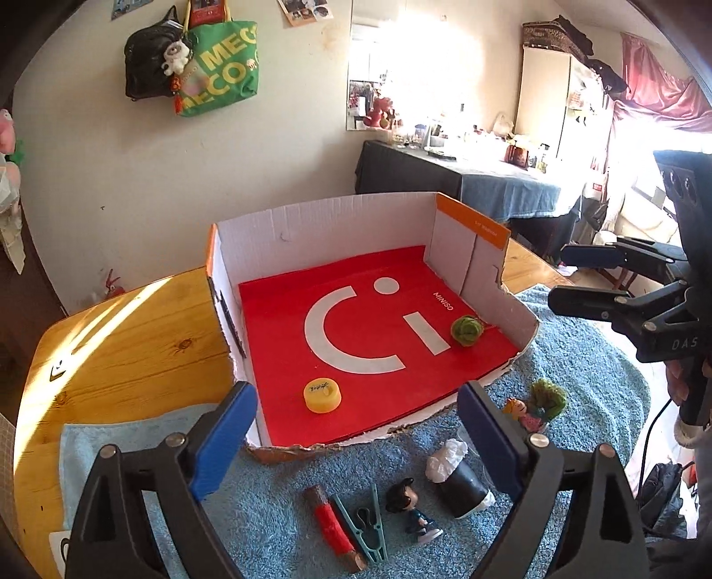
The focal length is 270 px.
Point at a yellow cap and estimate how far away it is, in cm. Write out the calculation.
Position in the image: (321, 395)
Endpoints: (304, 401), (339, 390)
Span in pixels = sqrt((339 - 304)^2 + (401 - 390)^2) = 37 px
Real span: about 2.9 cm
Depth = focal length * real span / span in pixels = 270 * 2.9 / 37 = 21.2 cm
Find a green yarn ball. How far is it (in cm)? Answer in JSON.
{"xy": [467, 329], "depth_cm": 25.1}
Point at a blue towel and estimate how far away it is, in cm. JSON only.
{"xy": [578, 365], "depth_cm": 24.8}
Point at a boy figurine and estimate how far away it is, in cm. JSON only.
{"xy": [411, 510], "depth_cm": 14.7}
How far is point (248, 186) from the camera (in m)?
1.081
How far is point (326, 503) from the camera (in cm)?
15.1
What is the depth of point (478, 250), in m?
0.288
